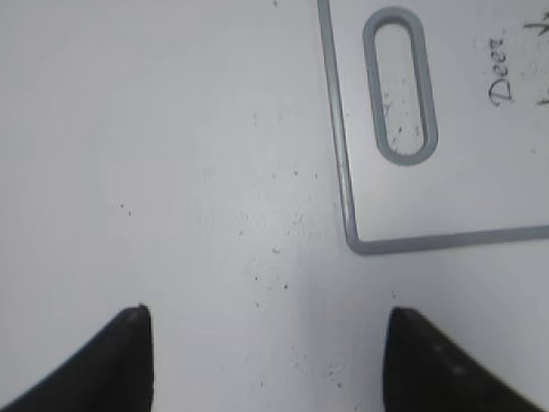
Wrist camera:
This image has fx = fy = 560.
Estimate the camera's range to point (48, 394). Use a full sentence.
From the viewpoint of this photo, point (48, 394) is 8.3 centimetres away.
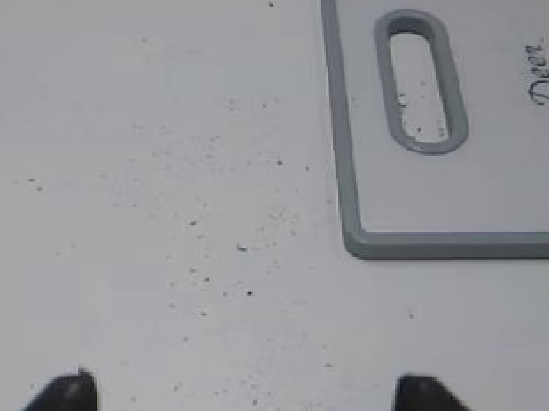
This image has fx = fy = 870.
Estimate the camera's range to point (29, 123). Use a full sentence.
From the viewpoint of this photo, point (29, 123) is 46.1 centimetres away.
